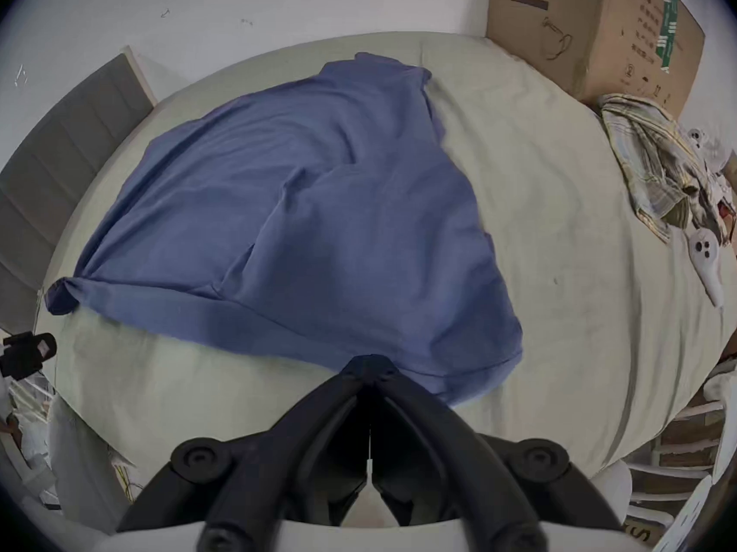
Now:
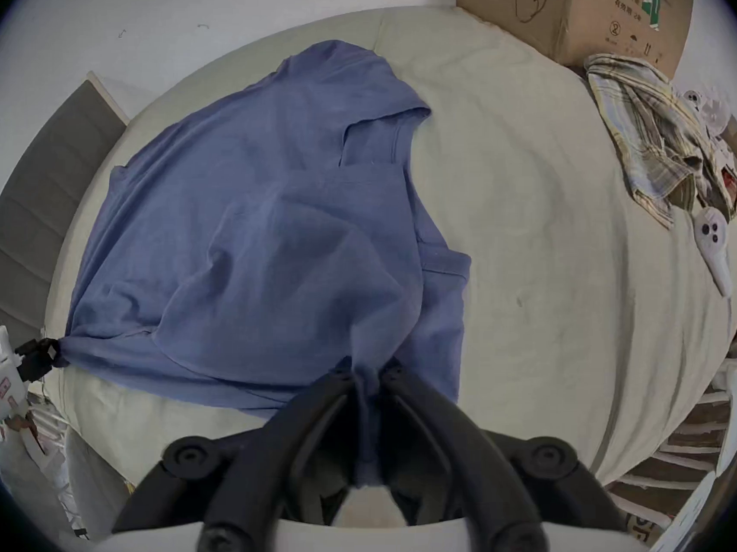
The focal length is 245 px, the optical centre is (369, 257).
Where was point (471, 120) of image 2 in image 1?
[504, 140]
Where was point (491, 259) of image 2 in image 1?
[524, 251]
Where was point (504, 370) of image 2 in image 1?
[538, 341]
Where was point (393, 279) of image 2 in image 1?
[449, 258]
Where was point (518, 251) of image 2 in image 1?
[544, 247]
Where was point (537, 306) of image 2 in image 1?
[561, 292]
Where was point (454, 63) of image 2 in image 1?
[486, 90]
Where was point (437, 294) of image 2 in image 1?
[484, 274]
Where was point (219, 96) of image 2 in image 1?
[260, 90]
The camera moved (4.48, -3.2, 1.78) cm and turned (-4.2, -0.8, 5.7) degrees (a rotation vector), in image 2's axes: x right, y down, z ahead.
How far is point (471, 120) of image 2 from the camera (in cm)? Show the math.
Match in image 1: (504, 140)
Lens distortion: too large to triangulate
Estimated depth ~ 21.7 cm
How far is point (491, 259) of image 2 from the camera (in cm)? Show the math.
Match in image 1: (524, 251)
Lens distortion: too large to triangulate
Estimated depth ~ 15.7 cm
